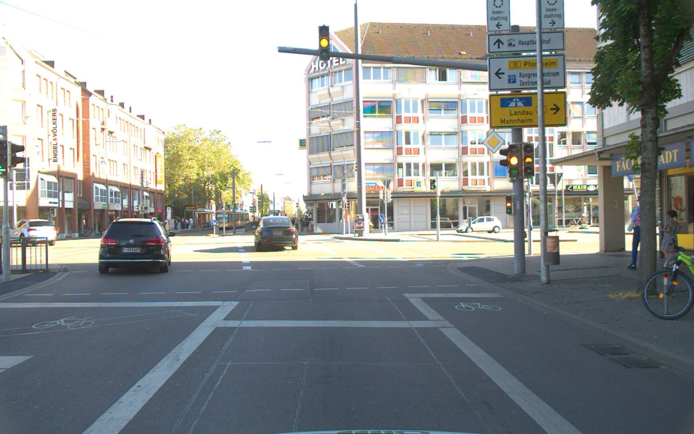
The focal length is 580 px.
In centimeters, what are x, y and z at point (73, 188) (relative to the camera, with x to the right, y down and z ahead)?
(-3239, -273, 6766)

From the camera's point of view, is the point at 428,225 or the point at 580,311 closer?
the point at 580,311

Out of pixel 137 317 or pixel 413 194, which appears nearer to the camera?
pixel 137 317

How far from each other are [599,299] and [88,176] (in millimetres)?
73281

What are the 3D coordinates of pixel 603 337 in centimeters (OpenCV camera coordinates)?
(314, 147, 728)

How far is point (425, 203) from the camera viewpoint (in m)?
59.0

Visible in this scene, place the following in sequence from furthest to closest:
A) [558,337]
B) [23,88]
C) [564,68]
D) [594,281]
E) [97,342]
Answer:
[23,88] → [564,68] → [594,281] → [558,337] → [97,342]

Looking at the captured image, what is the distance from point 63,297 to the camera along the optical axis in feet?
34.8

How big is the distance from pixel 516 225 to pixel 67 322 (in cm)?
5618

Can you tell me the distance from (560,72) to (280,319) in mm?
10283

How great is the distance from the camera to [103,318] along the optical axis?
8377 millimetres

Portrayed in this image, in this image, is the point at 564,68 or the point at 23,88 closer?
the point at 564,68

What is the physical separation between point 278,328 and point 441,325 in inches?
87.7

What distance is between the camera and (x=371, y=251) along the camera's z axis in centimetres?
2382

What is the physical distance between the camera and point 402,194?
57550 millimetres

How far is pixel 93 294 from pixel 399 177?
160 ft

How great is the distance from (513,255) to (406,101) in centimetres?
3994

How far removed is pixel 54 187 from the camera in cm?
6096

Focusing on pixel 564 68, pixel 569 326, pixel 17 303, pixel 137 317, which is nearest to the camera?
pixel 569 326

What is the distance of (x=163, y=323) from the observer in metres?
7.98

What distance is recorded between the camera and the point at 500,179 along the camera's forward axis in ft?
197

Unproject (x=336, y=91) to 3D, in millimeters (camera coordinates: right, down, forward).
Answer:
(-1606, -11737, 59011)

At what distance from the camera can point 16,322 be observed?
811 cm
